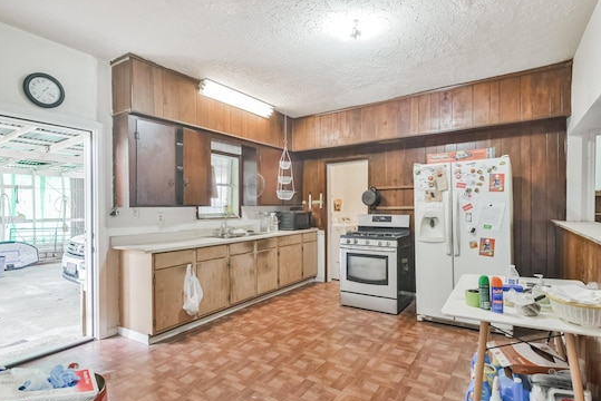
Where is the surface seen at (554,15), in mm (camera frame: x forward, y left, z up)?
(2159, -1809, 1316)

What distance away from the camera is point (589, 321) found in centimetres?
122

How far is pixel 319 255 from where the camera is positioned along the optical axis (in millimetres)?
5066

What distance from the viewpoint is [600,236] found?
1.75m

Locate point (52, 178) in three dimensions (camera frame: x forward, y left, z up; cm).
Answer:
(793, 595, 52)

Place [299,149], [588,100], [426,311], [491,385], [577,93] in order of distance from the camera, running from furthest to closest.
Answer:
[299,149]
[426,311]
[577,93]
[588,100]
[491,385]

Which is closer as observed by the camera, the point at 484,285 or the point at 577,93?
the point at 484,285

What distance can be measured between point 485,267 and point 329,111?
2.84 m

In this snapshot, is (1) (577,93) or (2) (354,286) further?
(2) (354,286)

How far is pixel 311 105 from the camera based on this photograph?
4263 millimetres

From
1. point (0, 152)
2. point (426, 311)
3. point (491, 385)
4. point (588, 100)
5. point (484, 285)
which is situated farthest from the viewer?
point (0, 152)

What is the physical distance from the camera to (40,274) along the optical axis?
6.03m

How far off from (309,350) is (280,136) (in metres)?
3.08

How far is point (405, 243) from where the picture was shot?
3.79 metres

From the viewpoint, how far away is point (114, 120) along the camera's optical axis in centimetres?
317

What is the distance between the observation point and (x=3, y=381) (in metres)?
0.81

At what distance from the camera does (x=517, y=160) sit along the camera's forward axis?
3.39 m

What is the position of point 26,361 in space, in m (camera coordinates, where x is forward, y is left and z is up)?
(2.63, 2.20, -1.30)

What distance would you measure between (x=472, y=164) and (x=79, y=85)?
12.2ft

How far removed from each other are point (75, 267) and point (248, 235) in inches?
104

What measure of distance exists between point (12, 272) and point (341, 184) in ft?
21.2

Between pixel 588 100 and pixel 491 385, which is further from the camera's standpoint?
pixel 588 100

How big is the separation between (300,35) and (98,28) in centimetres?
155
